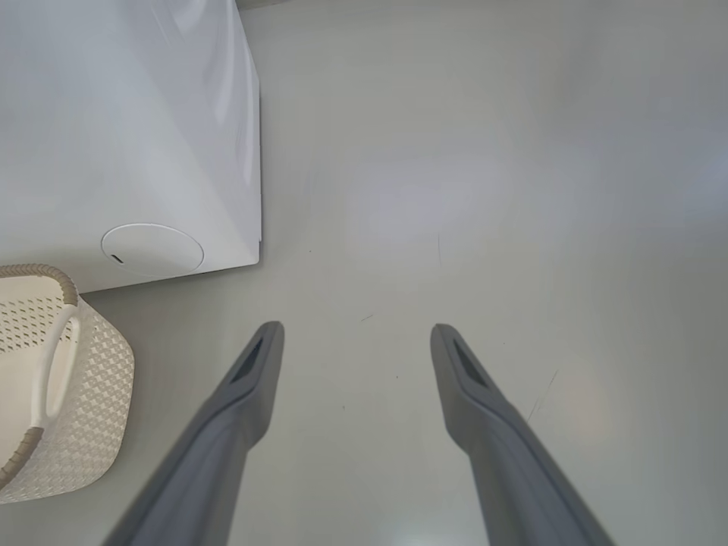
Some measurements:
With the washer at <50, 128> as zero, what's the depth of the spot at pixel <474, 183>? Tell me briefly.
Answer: Approximately 26.7 cm.
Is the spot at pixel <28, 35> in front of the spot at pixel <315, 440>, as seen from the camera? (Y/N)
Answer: Y.
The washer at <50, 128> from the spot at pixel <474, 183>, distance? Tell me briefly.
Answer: Straight line: 47.9 cm.
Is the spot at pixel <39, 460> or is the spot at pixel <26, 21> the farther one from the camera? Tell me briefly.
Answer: The spot at pixel <39, 460>, it's more distant.
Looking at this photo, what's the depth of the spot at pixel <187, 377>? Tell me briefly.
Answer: Approximately 42.2 cm.
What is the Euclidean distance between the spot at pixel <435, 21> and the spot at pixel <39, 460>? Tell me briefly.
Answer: Close to 90.9 cm.
